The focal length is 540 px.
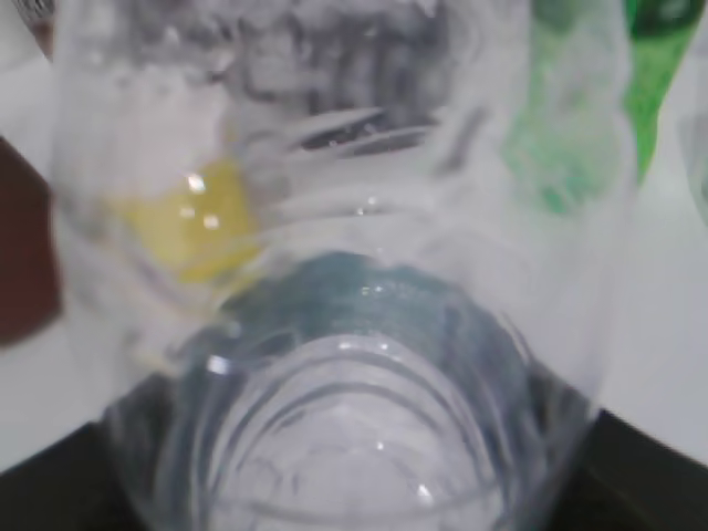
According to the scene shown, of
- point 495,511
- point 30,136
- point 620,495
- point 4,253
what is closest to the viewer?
point 620,495

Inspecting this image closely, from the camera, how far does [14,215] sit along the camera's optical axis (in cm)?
22.2

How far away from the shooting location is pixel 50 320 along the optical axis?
0.827 ft

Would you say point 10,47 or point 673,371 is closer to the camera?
point 673,371

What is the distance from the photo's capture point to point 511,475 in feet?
0.28

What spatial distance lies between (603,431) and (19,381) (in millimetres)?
245

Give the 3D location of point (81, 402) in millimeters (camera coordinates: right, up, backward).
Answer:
(-114, -65, -228)

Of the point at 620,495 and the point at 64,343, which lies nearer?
the point at 620,495

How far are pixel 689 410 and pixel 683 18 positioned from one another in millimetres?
134

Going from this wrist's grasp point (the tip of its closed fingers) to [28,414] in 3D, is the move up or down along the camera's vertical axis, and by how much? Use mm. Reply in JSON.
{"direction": "down", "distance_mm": 45}

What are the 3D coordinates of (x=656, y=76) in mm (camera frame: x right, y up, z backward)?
(108, 61, -197)

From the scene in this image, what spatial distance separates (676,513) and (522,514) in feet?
0.10

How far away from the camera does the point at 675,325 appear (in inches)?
8.48

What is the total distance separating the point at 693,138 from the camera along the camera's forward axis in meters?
0.28

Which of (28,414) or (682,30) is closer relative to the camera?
(682,30)

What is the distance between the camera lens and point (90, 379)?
23.2 centimetres

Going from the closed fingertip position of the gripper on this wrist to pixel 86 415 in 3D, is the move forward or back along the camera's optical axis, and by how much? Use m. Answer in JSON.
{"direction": "forward", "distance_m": 0.103}

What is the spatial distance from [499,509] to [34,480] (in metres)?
0.07

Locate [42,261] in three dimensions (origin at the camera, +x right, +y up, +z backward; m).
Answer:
(-0.136, -0.007, -0.237)

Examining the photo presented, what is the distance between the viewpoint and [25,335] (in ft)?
0.82

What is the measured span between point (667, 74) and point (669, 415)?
122mm

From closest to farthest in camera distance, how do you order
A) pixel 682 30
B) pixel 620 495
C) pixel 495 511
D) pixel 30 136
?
1. pixel 620 495
2. pixel 495 511
3. pixel 682 30
4. pixel 30 136

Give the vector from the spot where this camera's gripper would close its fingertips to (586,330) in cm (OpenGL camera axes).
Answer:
(9.4, -0.9, -10.0)

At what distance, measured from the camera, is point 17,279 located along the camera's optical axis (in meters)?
0.23

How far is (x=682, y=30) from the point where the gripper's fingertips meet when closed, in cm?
15.8

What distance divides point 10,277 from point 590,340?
0.774 feet

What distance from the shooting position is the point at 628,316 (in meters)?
0.22
